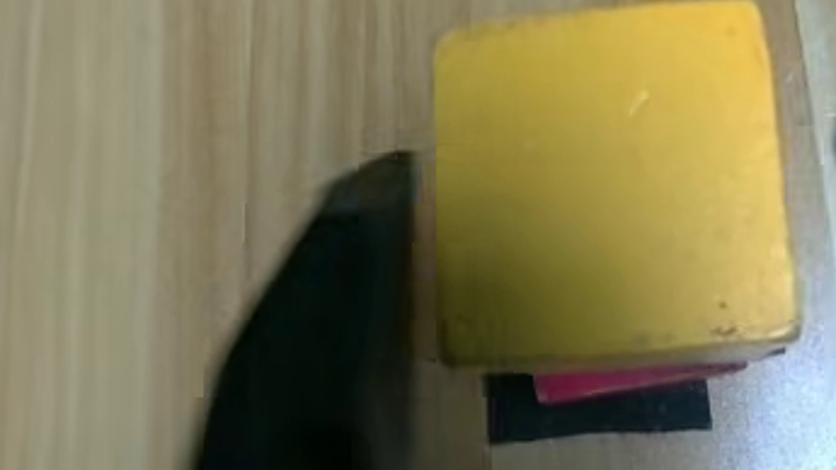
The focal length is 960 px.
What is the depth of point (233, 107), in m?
0.25
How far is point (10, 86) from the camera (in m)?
0.26
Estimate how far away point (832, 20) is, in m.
0.24
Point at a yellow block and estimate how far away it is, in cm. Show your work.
Pixel: (607, 175)
Endpoints: (600, 10), (620, 363)
Apparent size = √((620 - 600)² + (363 - 10)²) = 354 px
Actual size ≈ 4.6 cm
Depth = focal length × actual size / apparent size = 960 × 4.6 / 354 = 12.5 cm
